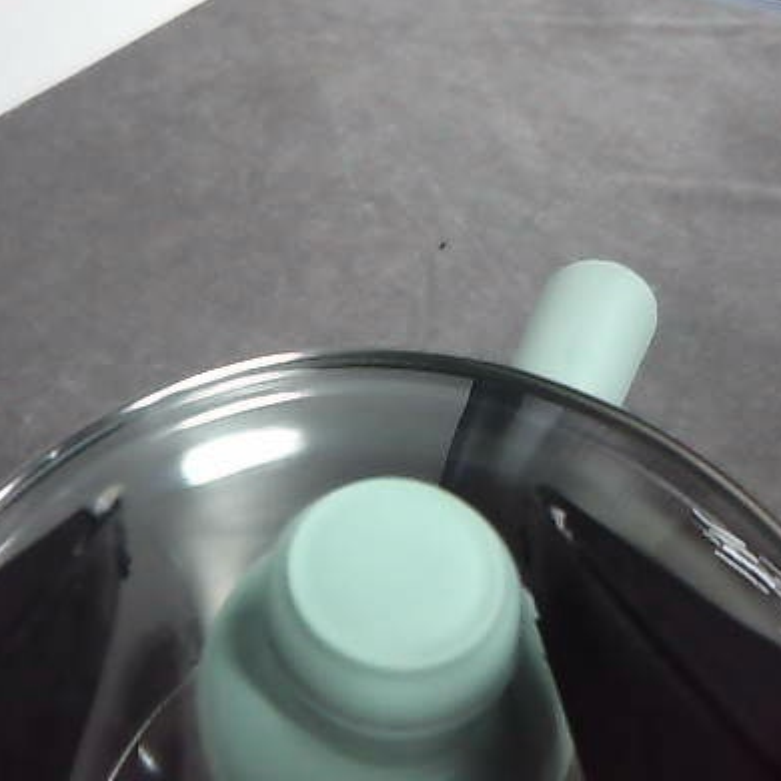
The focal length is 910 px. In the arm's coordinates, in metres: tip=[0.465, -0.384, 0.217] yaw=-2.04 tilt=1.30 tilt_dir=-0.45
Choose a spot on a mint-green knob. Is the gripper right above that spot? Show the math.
Mint-green knob: pixel (395, 589)
Spot straight below the gripper: (332, 520)
Offset right in the image ≈ 0.009 m
Offset up in the image ≈ -0.012 m
Image right, in the arm's axes = (cos(yaw), sin(yaw)) = (cos(-2.04), sin(-2.04)) = (-0.452, -0.892)
Image up, in the arm's axes = (-sin(yaw), cos(yaw)) = (0.892, -0.452)
Move = offset right · image right + offset up · image up = 0.009 · (-0.452, -0.892) + (-0.012) · (0.892, -0.452) = (-0.015, -0.003) m
Goal = tip + move = (0.465, -0.384) + (-0.015, -0.003) = (0.450, -0.387) m
Length of the move = √((-0.015)² + (-0.003)²) = 0.015 m
Lined up (within 0.02 m)? 0.015 < 0.02, so yes
